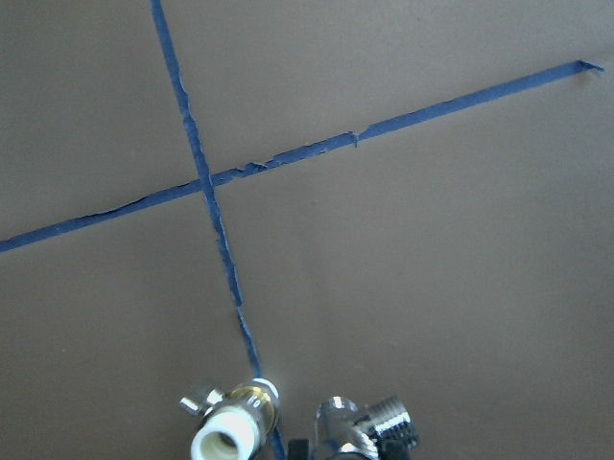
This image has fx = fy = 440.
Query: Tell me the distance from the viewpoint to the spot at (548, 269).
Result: It's roughly 33.1 cm from the lens.
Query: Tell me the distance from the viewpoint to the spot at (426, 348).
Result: It's roughly 33.8 cm from the lens.
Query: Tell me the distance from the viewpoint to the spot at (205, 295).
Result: It's roughly 36.0 cm from the lens.
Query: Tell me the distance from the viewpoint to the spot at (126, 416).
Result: It's roughly 36.2 cm from the lens.
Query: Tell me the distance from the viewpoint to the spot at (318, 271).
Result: It's roughly 35.1 cm from the lens.
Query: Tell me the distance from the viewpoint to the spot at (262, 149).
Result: It's roughly 36.1 cm from the lens.
